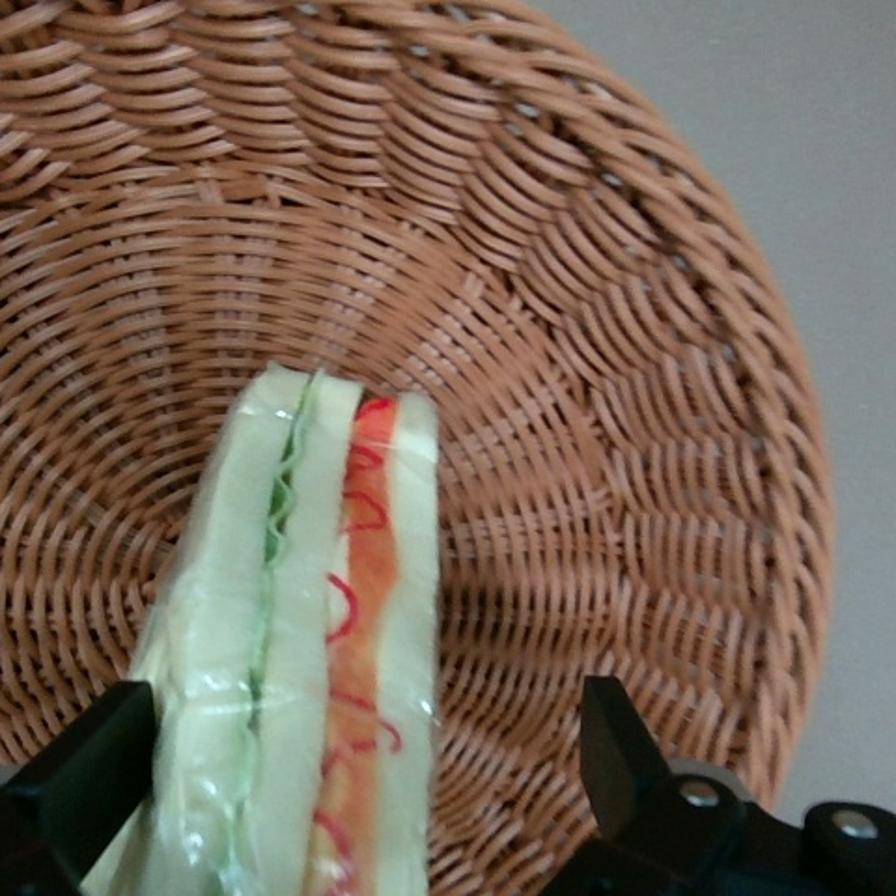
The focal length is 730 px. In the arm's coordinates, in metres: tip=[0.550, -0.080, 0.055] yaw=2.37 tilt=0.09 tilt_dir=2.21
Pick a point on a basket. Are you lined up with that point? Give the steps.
Basket: pixel (101, 206)
Spot straight below the gripper: (375, 689)
Error right in the picture ≈ -0.065 m
Error up in the picture ≈ 0.111 m
Picture right, in the arm's axes = (cos(yaw), sin(yaw)) = (cos(2.37), sin(2.37)) = (-0.717, 0.697)
Picture up, in the arm's axes = (-sin(yaw), cos(yaw)) = (-0.697, -0.717)
Move = error right · picture right + error up · picture up = -0.065 · (-0.717, 0.697) + 0.111 · (-0.697, -0.717) = (-0.031, -0.125) m
Target = tip + move = (0.550, -0.080) + (-0.031, -0.125) = (0.519, -0.205) m
Length of the move = √((-0.031)² + (-0.125)²) = 0.129 m
Lined up (within 0.02 m)? 0.129 ≥ 0.02, so no
